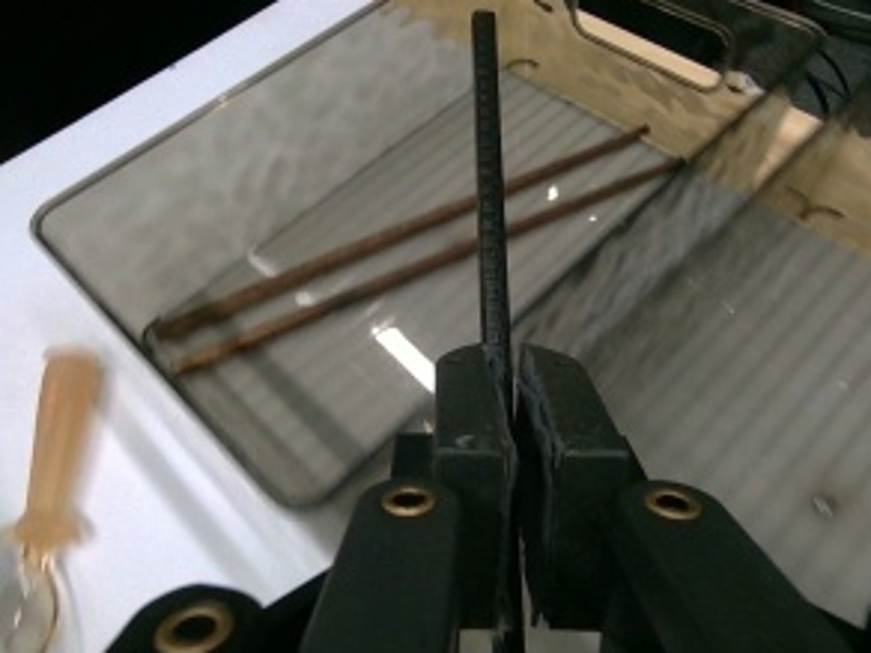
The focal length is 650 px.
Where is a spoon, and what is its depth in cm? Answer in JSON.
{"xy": [4, 648], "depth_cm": 22.3}
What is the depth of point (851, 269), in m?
0.272
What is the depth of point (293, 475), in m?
0.247
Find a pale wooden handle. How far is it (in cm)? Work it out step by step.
Location: (46, 529)
Edge pixels: (40, 554), (82, 353)
Apparent span = √((82 − 40)² + (554 − 353)²) = 205 px
Real span ≈ 8.1 cm
Depth = focal length × real span / apparent span = 650 × 8.1 / 205 = 25.7 cm
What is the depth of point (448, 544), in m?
0.063
